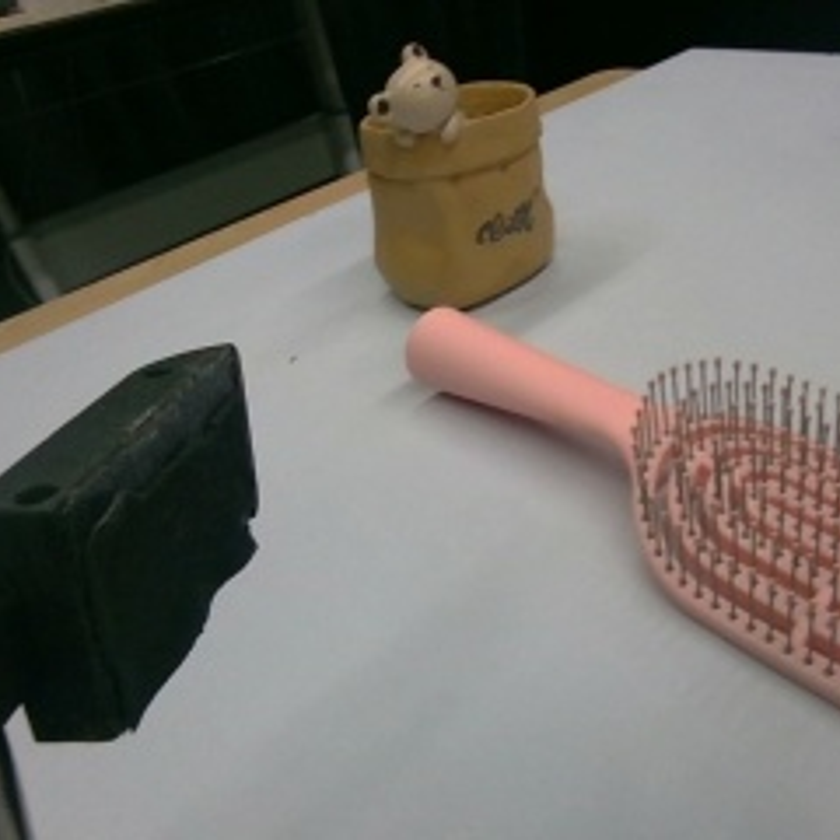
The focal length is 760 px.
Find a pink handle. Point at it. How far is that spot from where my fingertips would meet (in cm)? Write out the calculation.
Where the fingertips would meet: at (579, 433), depth: about 11.2 cm
Pink handle: at (470, 362), depth: about 26.1 cm
Ahead = object depth - fingertip depth = 26.1 - 11.2 = 14.9 cm
Right of the fingertips: about -2.4 cm
Down from the fingertips: about -2.2 cm
Straight-line distance = sqrt(ahead^2 + right^2 + down^2) = sqrt(14.9^2 + (-2.4)^2 + (-2.2)^2) = 15.3 cm
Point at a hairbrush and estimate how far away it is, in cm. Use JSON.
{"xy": [743, 446], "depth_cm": 21.1}
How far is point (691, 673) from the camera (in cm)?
17.8
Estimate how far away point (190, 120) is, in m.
1.658
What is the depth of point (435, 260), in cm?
32.1
